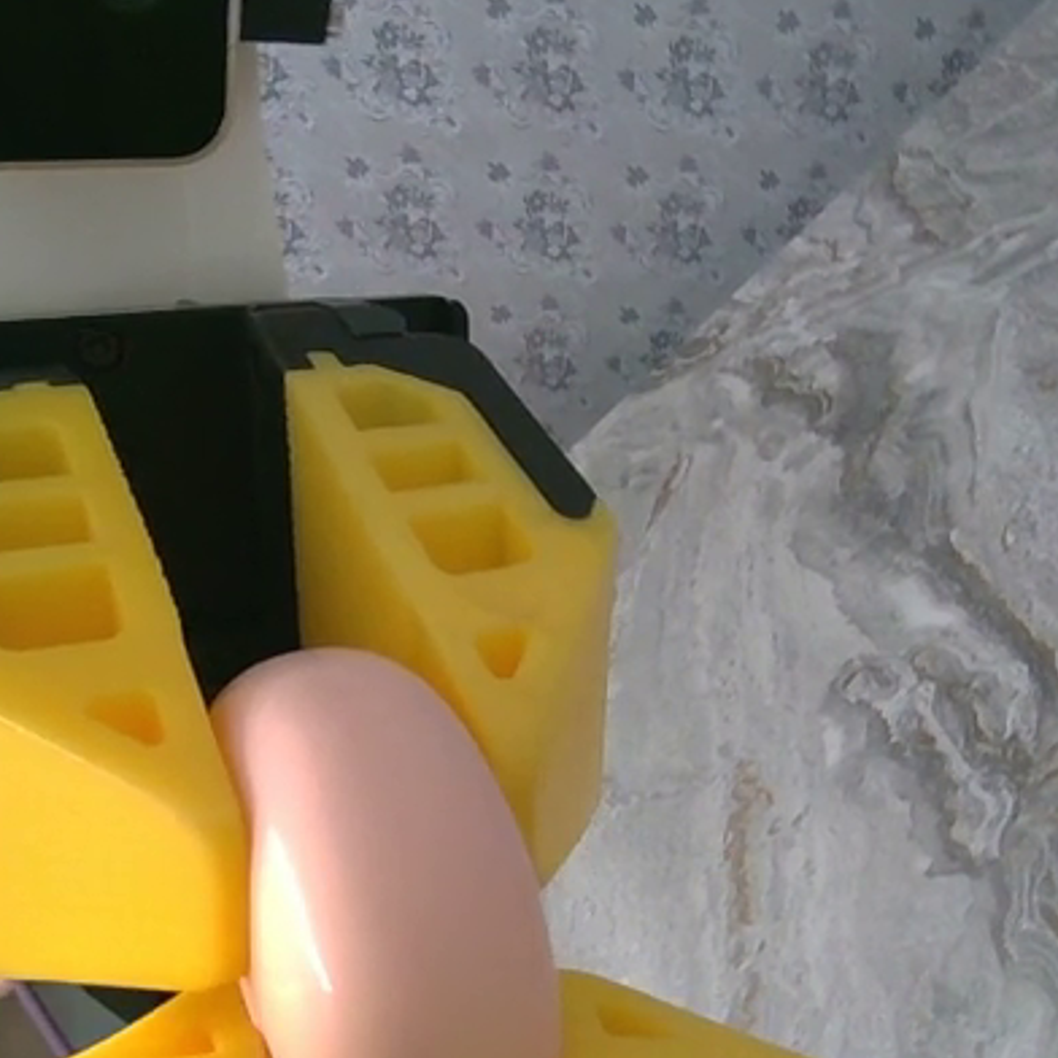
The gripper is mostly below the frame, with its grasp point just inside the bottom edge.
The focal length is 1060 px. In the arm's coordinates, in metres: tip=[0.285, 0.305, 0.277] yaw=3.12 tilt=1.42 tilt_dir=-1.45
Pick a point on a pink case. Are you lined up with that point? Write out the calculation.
Pink case: pixel (392, 986)
Going straight down, the gripper lands at: (406, 1034)
Offset right in the picture ≈ 0.017 m
Offset up in the picture ≈ -0.014 m (as if seen from straight overhead; perspective puts the point's pixel above the landing spot)
Picture right, in the arm's axes = (cos(yaw), sin(yaw)) = (cos(3.12), sin(3.12)) = (-1.000, 0.022)
Picture up, in the arm's axes = (-sin(yaw), cos(yaw)) = (-0.022, -1.000)
Move = offset right · picture right + offset up · picture up = 0.017 · (-1.000, 0.022) + (-0.014) · (-0.022, -1.000) = (-0.017, 0.014) m
Goal = tip + move = (0.285, 0.305) + (-0.017, 0.014) = (0.268, 0.319) m
Length of the move = √((-0.017)² + 0.014²) = 0.022 m
Lined up (within 0.02 m)? 0.022 ≥ 0.02, so no
